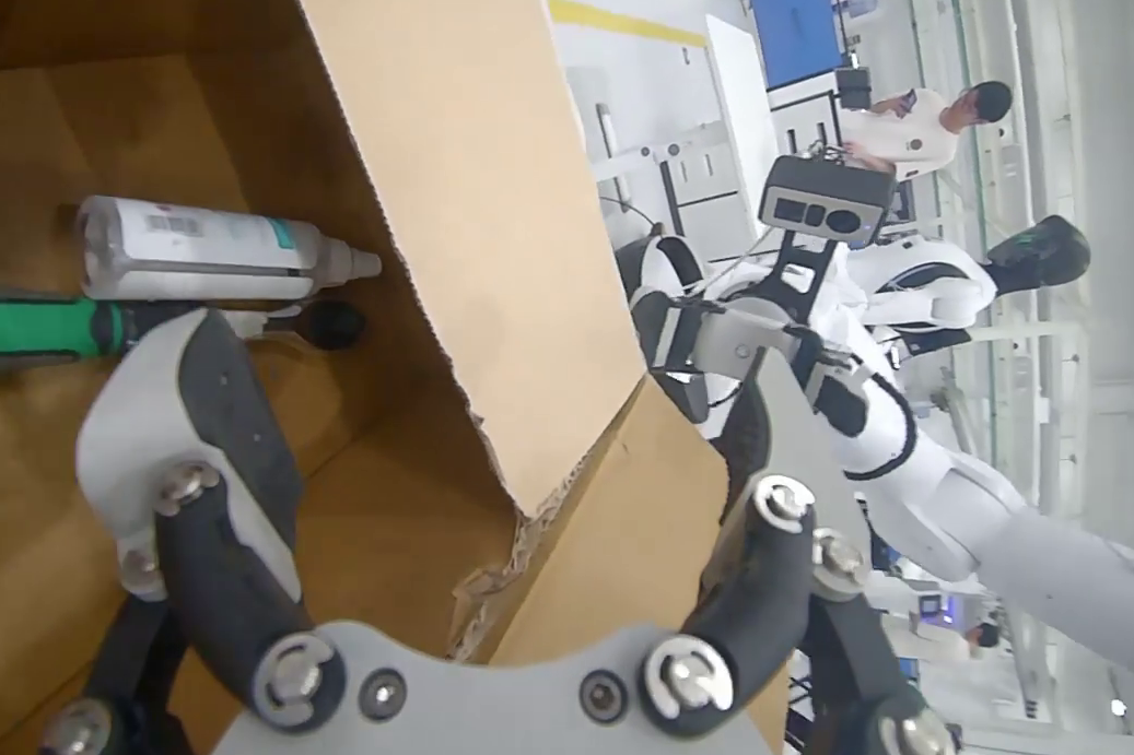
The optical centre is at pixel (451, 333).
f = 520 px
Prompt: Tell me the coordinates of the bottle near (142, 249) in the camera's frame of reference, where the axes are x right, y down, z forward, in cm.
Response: -13.0, -2.9, 18.9

